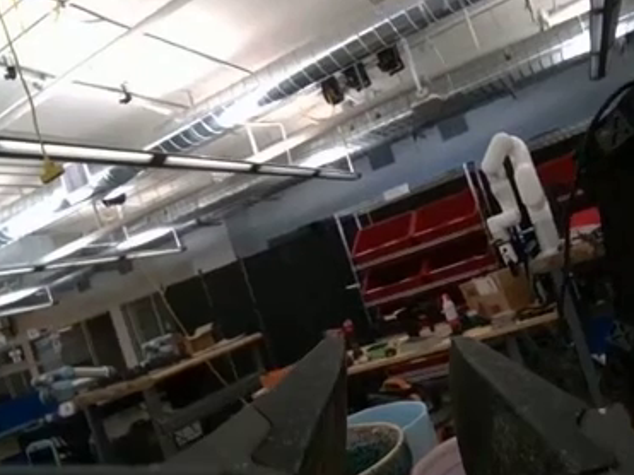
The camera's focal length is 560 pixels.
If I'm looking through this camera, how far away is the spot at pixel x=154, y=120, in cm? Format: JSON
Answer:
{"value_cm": 479.5}
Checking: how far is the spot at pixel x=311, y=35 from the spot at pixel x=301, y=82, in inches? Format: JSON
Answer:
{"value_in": 14.4}
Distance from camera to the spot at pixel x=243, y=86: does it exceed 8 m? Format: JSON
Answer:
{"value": false}
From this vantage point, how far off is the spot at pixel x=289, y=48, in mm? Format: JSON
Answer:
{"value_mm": 4393}
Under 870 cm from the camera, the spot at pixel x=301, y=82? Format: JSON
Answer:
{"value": true}
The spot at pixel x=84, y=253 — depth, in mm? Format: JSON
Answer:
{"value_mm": 5584}
